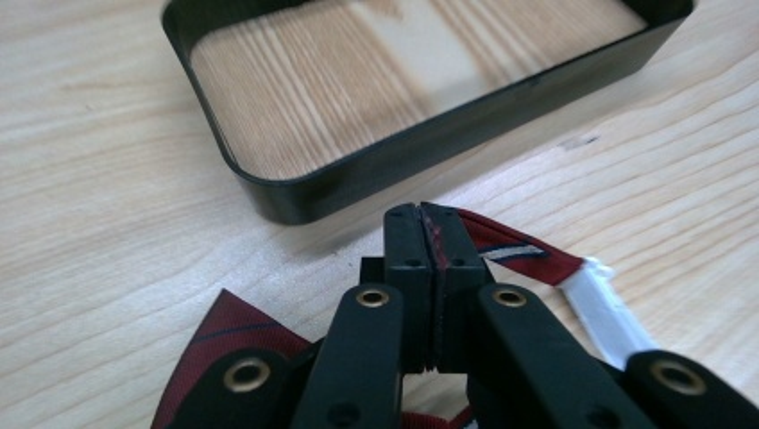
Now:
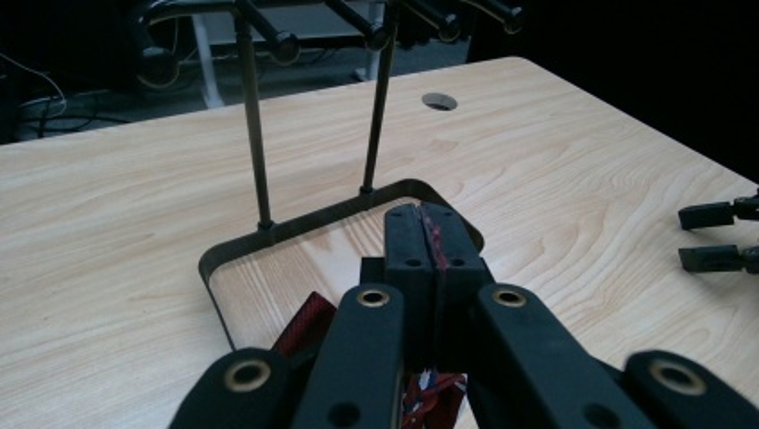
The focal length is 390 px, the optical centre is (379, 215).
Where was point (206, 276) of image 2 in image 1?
[185, 49]
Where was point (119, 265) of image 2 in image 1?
[45, 35]
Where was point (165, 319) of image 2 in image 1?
[124, 120]
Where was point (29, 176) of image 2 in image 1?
out of view
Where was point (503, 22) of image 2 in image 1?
out of view
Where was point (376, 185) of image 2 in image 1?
out of view
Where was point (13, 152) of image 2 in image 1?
out of view
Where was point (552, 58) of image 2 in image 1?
out of view
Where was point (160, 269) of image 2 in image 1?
[114, 43]
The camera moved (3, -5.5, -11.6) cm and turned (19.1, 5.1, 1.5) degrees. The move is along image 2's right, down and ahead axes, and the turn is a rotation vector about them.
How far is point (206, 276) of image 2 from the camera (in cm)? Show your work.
Same point in image 1: (185, 49)
Lens distortion: small
Corrected for the turn = (185, 49) rotated by (-19.1, -5.1, -1.5) degrees = (154, 189)
Shift in y = 189 - 276 = -87 px
Pixels from centre = 189 - 215 = -26 px
Depth = (focal length × move down - pixels from centre × move ahead) / shift = (390 × (-5.5) - (-26) × (-11.6)) / (-87) = (-2145 - 301.6) / (-87) = -2446.6 / (-87) = 28.1 cm
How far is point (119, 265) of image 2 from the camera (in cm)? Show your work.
Same point in image 1: (45, 35)
Lens distortion: small
Corrected for the turn = (45, 35) rotated by (-19.1, -5.1, -1.5) degrees = (12, 177)
Shift in x = 12 - 119 = -107 px
Pixels from centre = 12 - 379 = -367 px
Depth = (focal length × move right - pixels from centre × move ahead) / shift = (390 × 3 - (-367) × (-11.6)) / (-107) = (1170 - 4257.2) / (-107) = -3087.2 / (-107) = 28.9 cm
